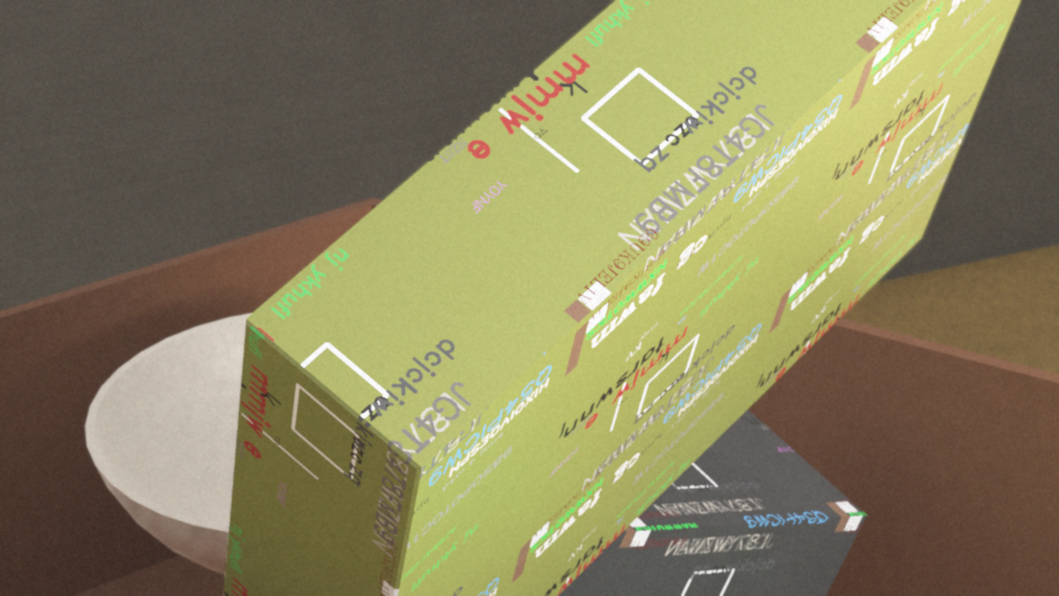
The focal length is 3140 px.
What distance is there between the point at column 147, row 570 and the point at column 367, row 367?
[a] 0.5 metres [b] 0.2 metres [c] 0.1 metres [d] 0.3 metres
Answer: a
How far does the point at column 127, row 14 sit from the point at column 1023, row 40?
[a] 1.2 metres [b] 2.2 metres [c] 0.6 metres [d] 4.2 metres
Answer: a
The point at column 127, row 14 or the point at column 849, row 324: which one is nearer the camera?
[a] the point at column 849, row 324 [b] the point at column 127, row 14
Answer: a
As seen in the photo, which lies farther from the camera: the point at column 1023, row 40 or the point at column 1051, row 482?
[a] the point at column 1051, row 482 [b] the point at column 1023, row 40
Answer: b
Which of the two, the point at column 367, row 367 or the point at column 27, row 35, is further from the camera?
[a] the point at column 27, row 35 [b] the point at column 367, row 367
Answer: a
the camera and the point at column 147, row 570 less than 0.7 metres apart?
[a] Yes [b] No
Answer: b
How far off is the point at column 849, row 324 from the point at column 27, row 35?
[a] 2.3 metres [b] 7.9 metres [c] 14.5 metres [d] 4.3 metres
Answer: a
